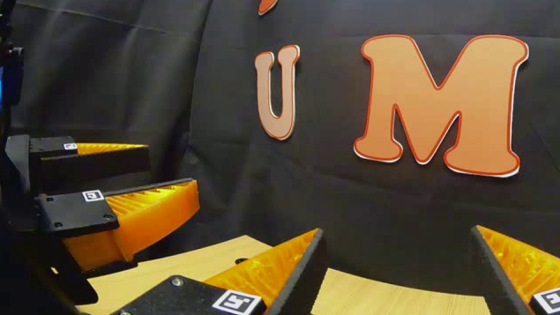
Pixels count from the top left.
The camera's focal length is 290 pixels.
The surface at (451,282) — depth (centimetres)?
51.5 centimetres.
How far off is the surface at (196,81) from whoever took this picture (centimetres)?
106.3 centimetres.
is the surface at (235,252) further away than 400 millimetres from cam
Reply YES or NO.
YES.
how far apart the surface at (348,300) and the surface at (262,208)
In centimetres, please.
41.7 centimetres.
